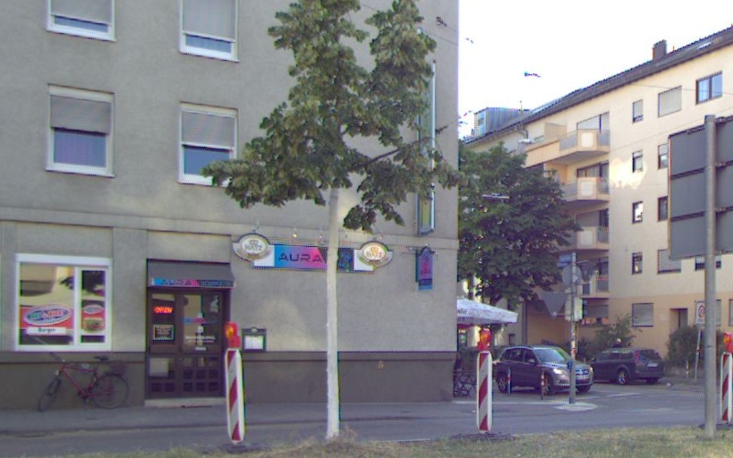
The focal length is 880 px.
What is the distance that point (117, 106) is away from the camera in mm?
19969

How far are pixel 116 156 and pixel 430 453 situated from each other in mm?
12277

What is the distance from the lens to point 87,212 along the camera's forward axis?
64.0 ft

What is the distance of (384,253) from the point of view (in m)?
21.7

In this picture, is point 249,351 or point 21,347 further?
point 249,351

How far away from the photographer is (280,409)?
17.9 meters

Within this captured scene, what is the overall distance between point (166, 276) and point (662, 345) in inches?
1095

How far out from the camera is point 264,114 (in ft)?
31.8

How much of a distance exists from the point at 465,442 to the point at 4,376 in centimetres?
1163

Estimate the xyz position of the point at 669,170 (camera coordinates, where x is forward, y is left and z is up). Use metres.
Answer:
(12.61, -4.44, 0.87)

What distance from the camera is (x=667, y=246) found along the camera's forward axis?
12548 mm

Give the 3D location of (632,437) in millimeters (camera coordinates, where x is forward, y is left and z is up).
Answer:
(10524, -3316, -2503)

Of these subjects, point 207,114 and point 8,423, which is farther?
point 207,114

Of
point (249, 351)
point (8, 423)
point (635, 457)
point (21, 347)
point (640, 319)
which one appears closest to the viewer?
point (635, 457)

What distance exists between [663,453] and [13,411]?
1244cm

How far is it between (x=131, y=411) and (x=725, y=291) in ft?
106

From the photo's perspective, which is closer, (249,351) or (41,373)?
(41,373)

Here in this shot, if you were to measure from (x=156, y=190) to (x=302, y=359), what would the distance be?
4.71 metres

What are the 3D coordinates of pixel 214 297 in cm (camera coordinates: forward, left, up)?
(2049, 328, -150)

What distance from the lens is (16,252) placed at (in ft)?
62.6

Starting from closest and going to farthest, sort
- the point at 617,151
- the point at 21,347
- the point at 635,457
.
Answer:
the point at 635,457, the point at 21,347, the point at 617,151

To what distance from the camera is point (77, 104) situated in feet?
64.9

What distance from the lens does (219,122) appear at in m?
20.7
